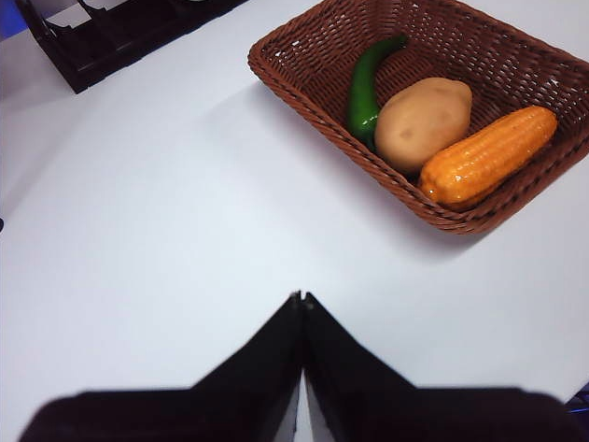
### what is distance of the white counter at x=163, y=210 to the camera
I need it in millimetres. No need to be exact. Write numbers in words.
Four hundred thirteen millimetres.

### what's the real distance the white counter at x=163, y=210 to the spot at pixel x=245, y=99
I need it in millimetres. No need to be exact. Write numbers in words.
One hundred fifty-seven millimetres.

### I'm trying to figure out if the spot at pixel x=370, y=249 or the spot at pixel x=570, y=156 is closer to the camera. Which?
The spot at pixel x=570, y=156.

